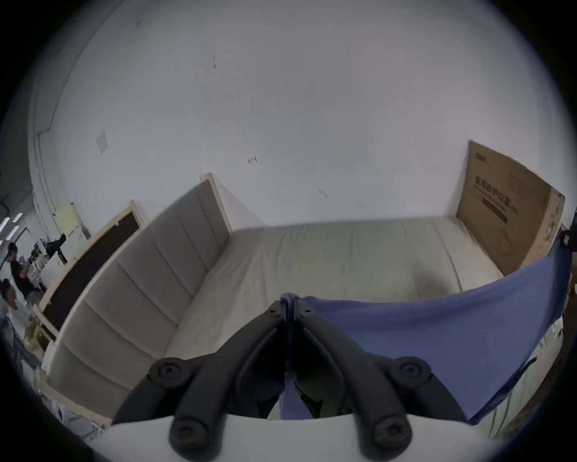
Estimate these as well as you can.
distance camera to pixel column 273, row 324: 8.1 centimetres
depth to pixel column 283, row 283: 63.8 centimetres
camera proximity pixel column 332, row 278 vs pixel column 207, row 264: pixel column 332, row 278
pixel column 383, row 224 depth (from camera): 83.5 centimetres
